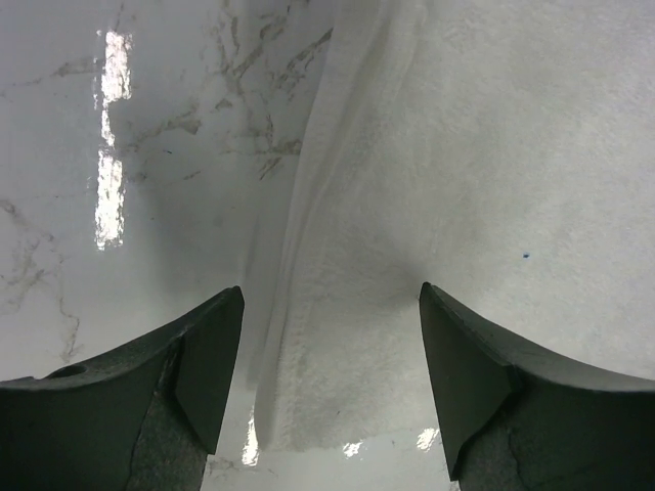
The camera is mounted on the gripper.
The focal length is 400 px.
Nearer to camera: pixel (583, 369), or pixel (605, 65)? Pixel (583, 369)
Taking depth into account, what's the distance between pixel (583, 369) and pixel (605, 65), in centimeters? 12.5 cm
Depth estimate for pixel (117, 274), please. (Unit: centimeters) 14.3 cm
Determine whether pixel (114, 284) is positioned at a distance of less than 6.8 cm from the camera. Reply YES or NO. NO
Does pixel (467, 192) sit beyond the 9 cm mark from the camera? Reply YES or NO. YES
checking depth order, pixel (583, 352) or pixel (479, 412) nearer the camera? Pixel (479, 412)
